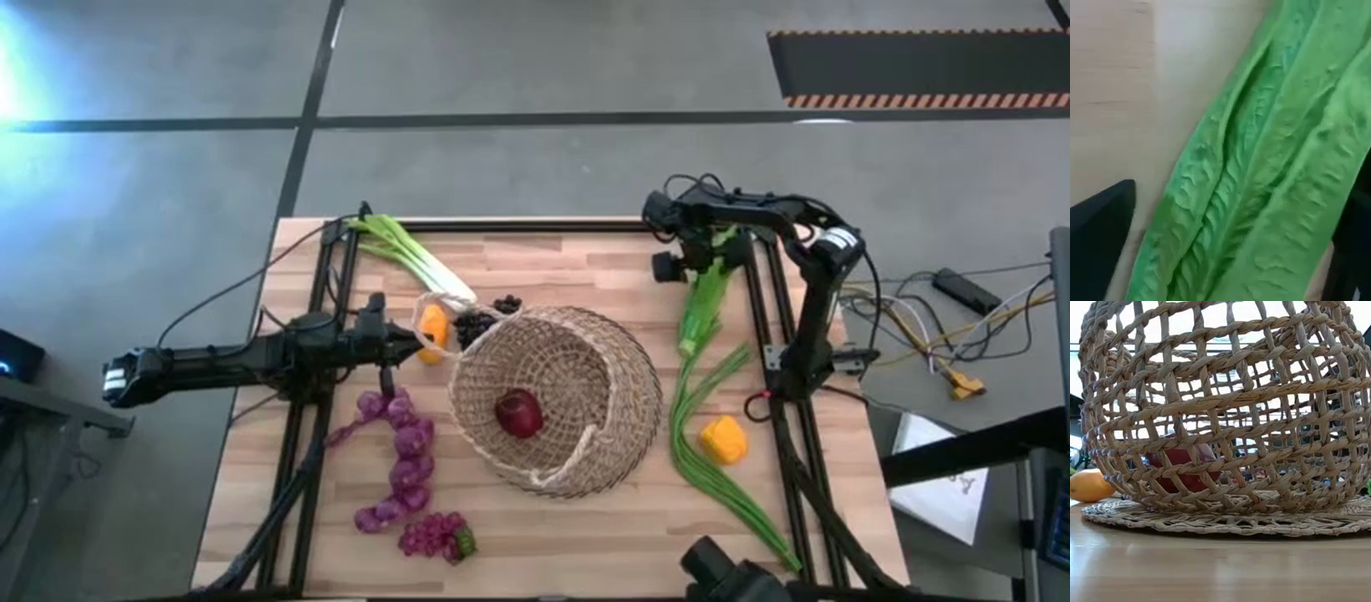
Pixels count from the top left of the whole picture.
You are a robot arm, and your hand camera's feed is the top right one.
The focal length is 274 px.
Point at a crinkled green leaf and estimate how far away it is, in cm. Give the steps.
Pixel: (1276, 167)
Edge pixels: (1214, 100), (1355, 182)
Size in pixels = √((1355 − 1214)² + (182 − 100)²) = 163 px
True size ≈ 5.4 cm
Distance = focal length × true size / size in pixels = 274 × 5.4 / 163 = 9.1 cm
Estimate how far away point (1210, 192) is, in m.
0.097
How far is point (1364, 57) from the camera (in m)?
0.091
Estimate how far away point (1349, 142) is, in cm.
8.9
